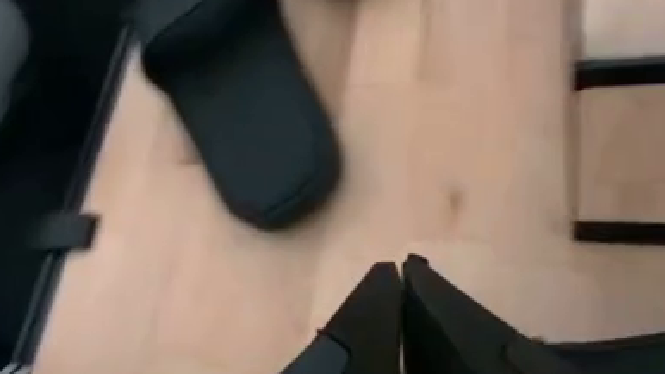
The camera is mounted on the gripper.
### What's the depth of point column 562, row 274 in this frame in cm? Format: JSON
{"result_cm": 26}

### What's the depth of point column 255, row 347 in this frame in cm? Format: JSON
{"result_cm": 31}

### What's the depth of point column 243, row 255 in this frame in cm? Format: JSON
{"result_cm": 33}

